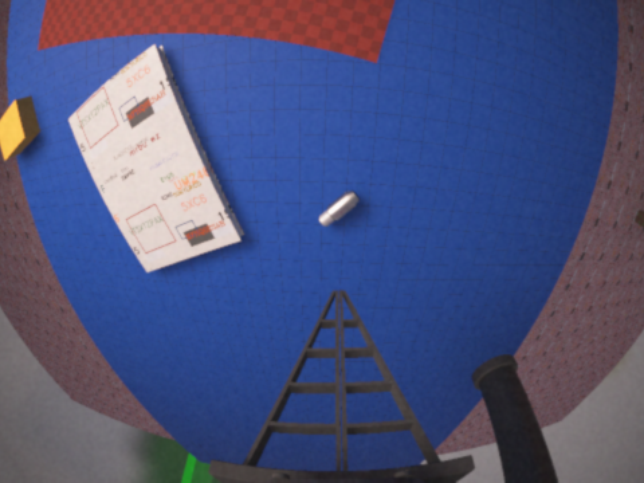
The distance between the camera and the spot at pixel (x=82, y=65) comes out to 193 millimeters.
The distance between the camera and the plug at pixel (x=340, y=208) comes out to 257 millimeters.
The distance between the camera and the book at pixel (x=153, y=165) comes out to 243 millimeters.
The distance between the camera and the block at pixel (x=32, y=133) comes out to 213 millimeters.
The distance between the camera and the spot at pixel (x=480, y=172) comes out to 248 millimeters.
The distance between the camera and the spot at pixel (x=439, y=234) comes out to 285 millimeters.
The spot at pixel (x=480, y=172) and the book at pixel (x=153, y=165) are 327 millimeters apart.
